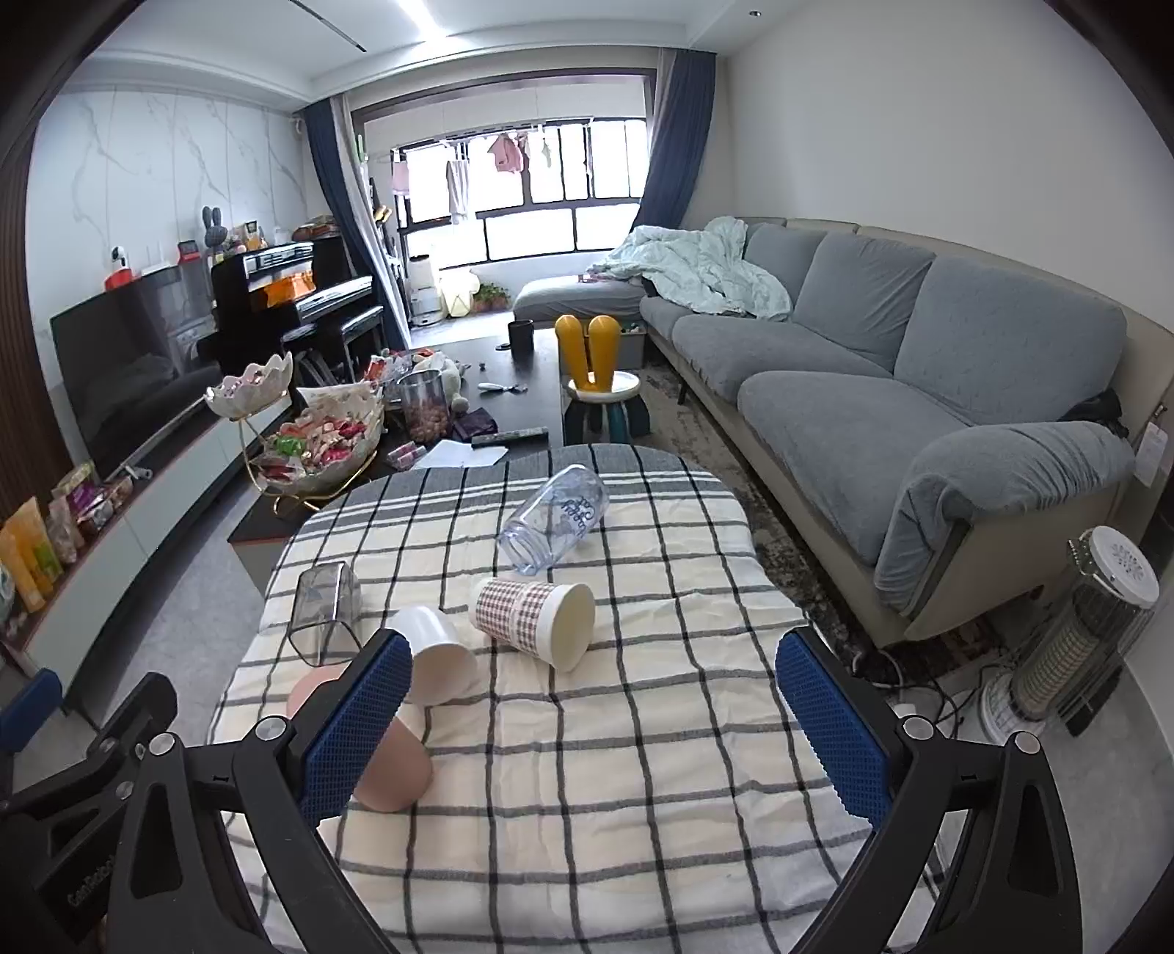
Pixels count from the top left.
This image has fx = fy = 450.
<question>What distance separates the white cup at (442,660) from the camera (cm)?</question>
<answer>about 31.4 cm</answer>
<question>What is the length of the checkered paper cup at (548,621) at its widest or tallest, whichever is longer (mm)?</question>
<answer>about 105 mm</answer>
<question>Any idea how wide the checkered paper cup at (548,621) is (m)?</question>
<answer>about 0.058 m</answer>
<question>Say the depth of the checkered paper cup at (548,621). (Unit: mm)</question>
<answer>about 324 mm</answer>
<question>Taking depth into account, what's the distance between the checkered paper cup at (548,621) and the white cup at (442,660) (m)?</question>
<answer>about 0.088 m</answer>
